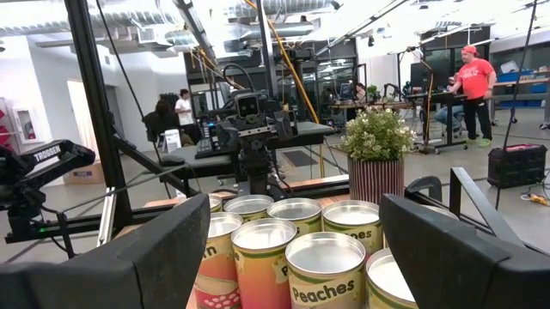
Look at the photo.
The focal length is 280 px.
Question: Which one is more distant from the lens: the spot at pixel (229, 166) or the cans @ (326, 266)?
Answer: The spot at pixel (229, 166).

Question: Estimate the distance from the camera to the spot at pixel (40, 63). (in meters) Round it.
Answer: About 4.1 m.

Question: Depth of the spot at pixel (490, 42) from the viewer? (in meters) Round it.
Answer: About 4.4 m.

Question: Depth-wise, the spot at pixel (145, 69) or the spot at pixel (318, 275): which comes first?
Answer: The spot at pixel (318, 275).

Question: Can you see whether the spot at pixel (349, 293) or the spot at pixel (121, 21) is farther from the camera?
Answer: The spot at pixel (121, 21).

Question: Compute the norm of the vector from the cans @ (326, 266) to the spot at pixel (40, 63). (in meters) Round it.
Answer: About 5.5 m.

Question: Checking: how far is the spot at pixel (349, 293) from the spot at pixel (490, 42)? (in meters) Round it.
Answer: About 5.7 m.

